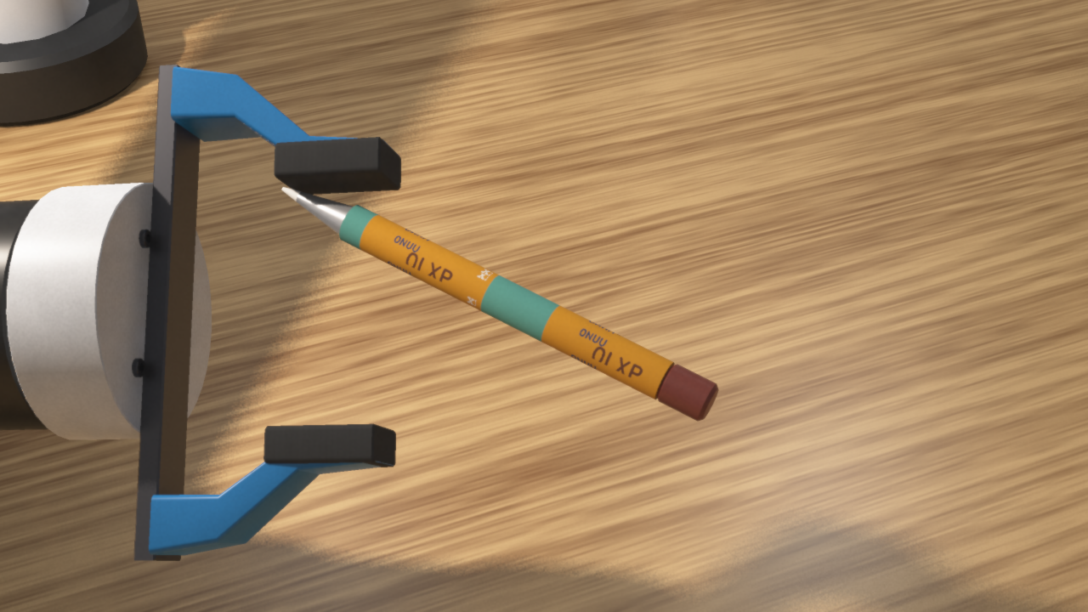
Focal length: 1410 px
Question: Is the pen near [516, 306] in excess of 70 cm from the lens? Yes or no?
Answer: no

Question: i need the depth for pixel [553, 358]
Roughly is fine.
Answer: approx. 56 cm

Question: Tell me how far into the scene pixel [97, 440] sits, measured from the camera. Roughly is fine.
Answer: approx. 52 cm

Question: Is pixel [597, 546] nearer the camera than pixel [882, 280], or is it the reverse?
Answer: pixel [597, 546]

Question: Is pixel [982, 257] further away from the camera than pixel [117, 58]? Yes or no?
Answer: no

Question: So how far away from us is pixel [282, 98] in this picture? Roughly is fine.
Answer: approx. 73 cm

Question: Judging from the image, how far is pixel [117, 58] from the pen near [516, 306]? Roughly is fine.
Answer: approx. 44 cm

